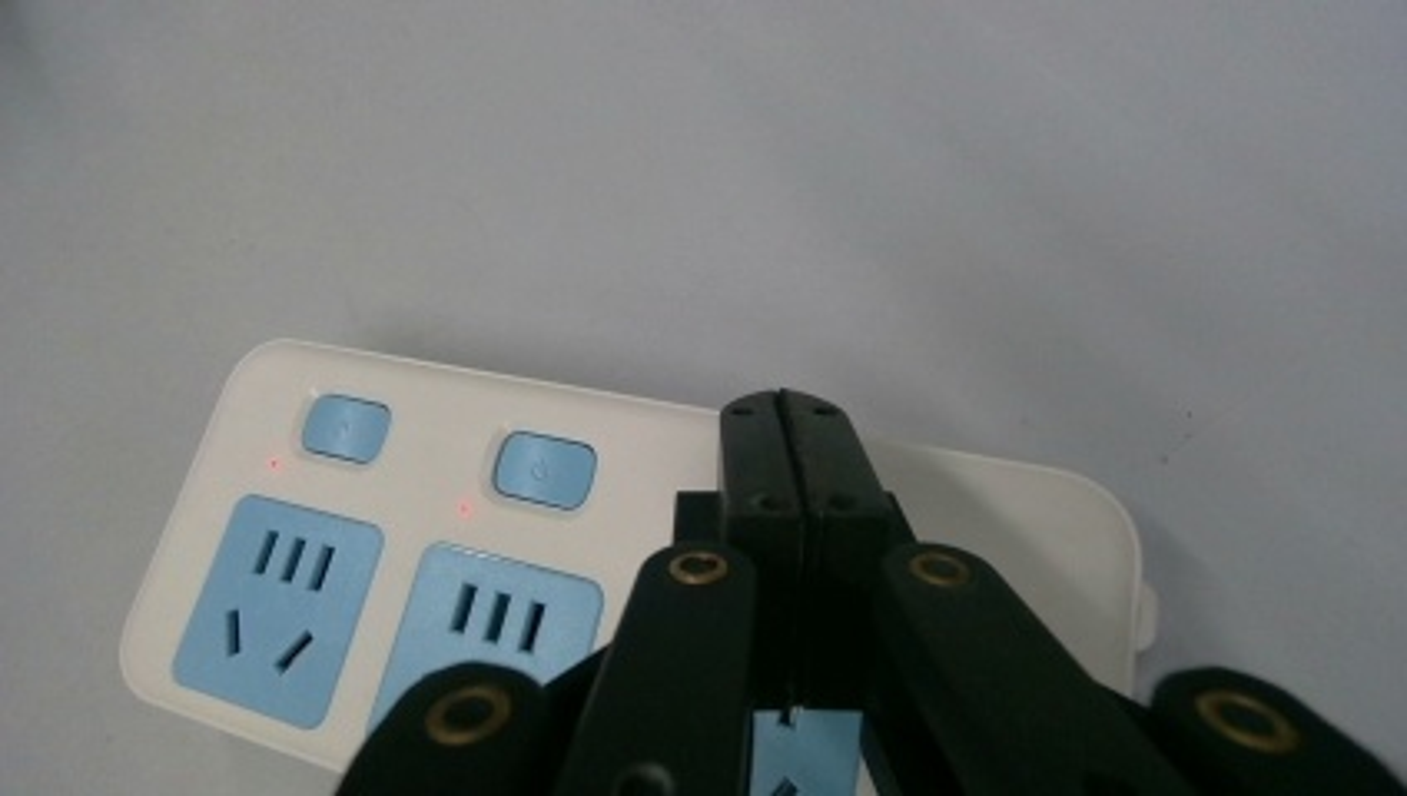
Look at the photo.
How far apart, point to point, are the power strip located at x=423, y=515 and the button located at x=545, y=472? Answer: 23 millimeters
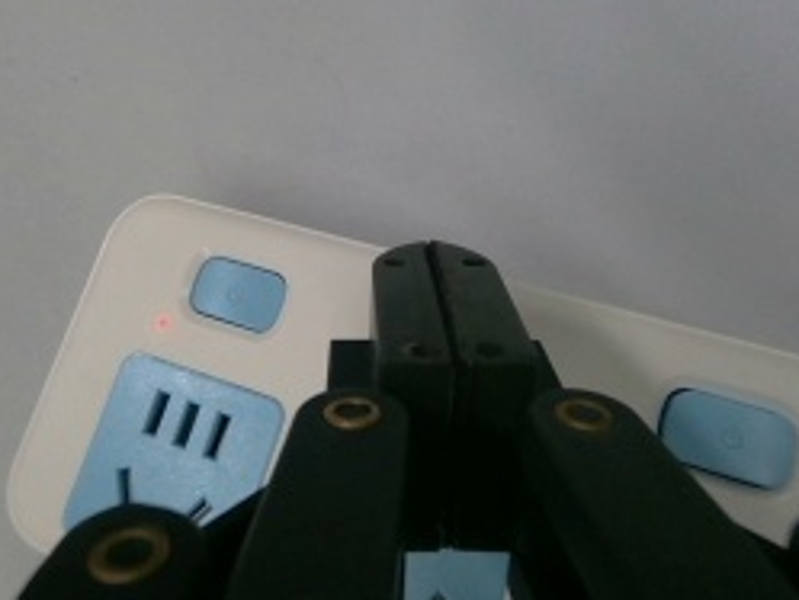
How far apart, point to point, are the power strip located at x=226, y=290 and the button located at x=733, y=437? Answer: 87 millimeters
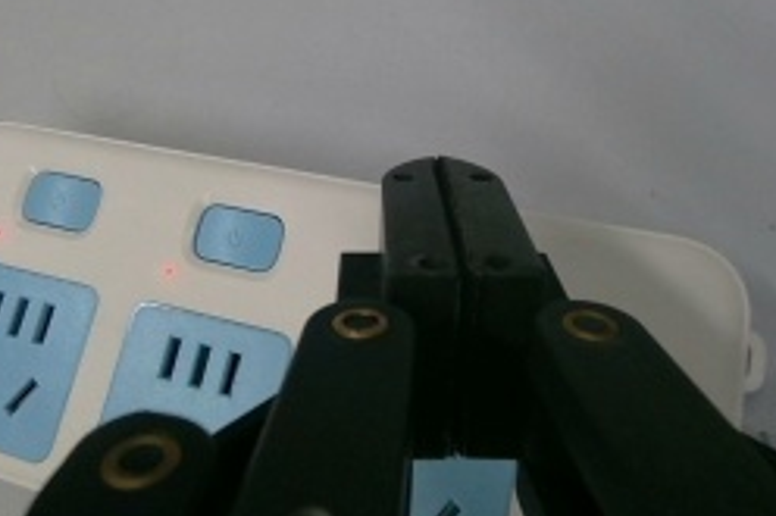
How far apart, point to point, are the button located at x=239, y=232 and the power strip located at x=123, y=273? Answer: 25 millimeters
